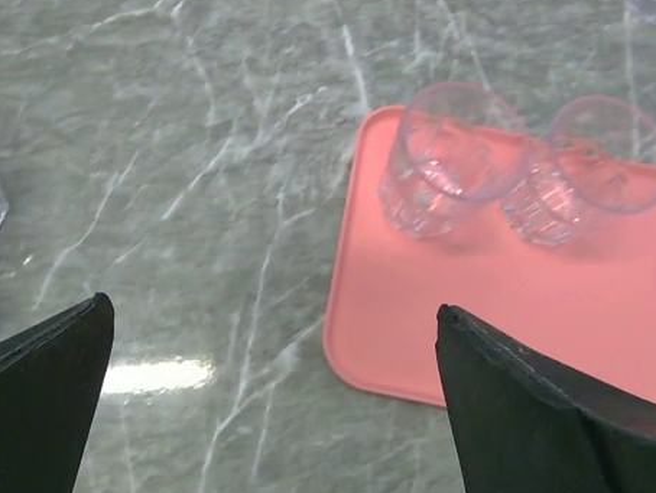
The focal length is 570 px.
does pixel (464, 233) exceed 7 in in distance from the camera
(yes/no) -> Yes
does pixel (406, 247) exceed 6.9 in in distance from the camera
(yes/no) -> Yes
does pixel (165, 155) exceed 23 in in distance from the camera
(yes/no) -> No
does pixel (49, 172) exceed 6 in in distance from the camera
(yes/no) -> Yes
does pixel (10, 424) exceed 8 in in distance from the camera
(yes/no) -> No
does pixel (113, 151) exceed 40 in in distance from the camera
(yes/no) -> No
